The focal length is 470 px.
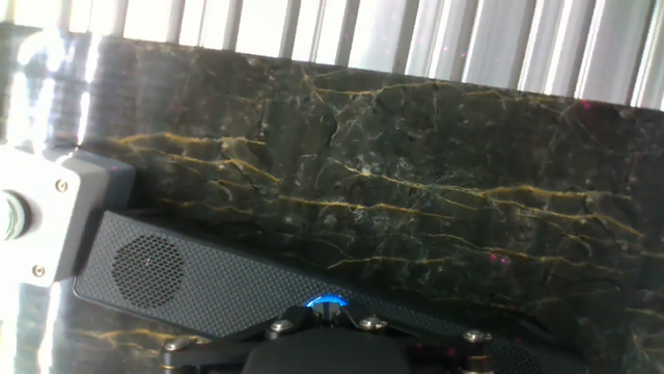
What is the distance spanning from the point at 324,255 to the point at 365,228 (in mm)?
35

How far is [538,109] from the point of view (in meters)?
0.318

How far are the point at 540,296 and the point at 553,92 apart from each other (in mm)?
141

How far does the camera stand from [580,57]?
0.317 metres

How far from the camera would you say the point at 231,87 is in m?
0.325

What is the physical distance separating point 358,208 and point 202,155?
11.6 cm

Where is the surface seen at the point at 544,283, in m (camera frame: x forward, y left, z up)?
(0.328, -0.146, -0.070)

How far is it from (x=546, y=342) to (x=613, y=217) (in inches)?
4.05

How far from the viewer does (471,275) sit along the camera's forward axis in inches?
12.99

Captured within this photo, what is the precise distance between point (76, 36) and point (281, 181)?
17.4 centimetres

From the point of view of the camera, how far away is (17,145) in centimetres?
33.5

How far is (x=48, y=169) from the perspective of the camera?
26.1 centimetres

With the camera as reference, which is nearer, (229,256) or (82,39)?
(229,256)

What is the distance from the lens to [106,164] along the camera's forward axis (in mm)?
306

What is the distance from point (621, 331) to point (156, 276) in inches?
12.44

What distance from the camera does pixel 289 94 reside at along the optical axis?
32.4cm

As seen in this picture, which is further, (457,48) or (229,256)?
(457,48)

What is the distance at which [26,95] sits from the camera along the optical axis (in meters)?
0.332

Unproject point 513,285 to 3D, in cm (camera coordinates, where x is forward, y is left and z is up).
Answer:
(32.9, -12.5, -7.2)

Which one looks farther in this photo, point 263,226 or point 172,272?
point 263,226

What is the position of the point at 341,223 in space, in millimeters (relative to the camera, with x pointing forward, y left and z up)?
(331, -5, -29)
